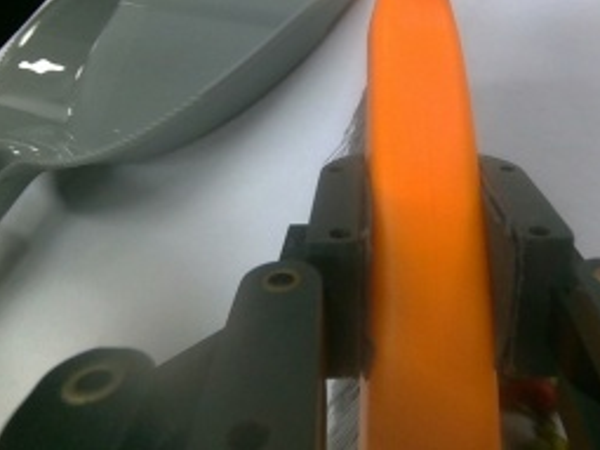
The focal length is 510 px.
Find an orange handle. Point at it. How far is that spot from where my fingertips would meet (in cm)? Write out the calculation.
Where the fingertips would meet: at (411, 196), depth ≈ 11.2 cm
Orange handle: at (427, 215), depth ≈ 8.7 cm
Ahead = object depth − fingertip depth = 8.7 − 11.2 = -2.5 cm
Right of the fingertips ≈ 0.1 cm
Down from the fingertips ≈ 0.2 cm
Total distance = √(ahead² + right² + down²) = √((-2.5)² + 0.1² + 0.2²) = 2.5 cm
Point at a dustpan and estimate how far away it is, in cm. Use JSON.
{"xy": [156, 62], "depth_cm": 26.6}
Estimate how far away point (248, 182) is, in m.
0.200
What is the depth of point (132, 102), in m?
0.255
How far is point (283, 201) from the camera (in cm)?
18.8
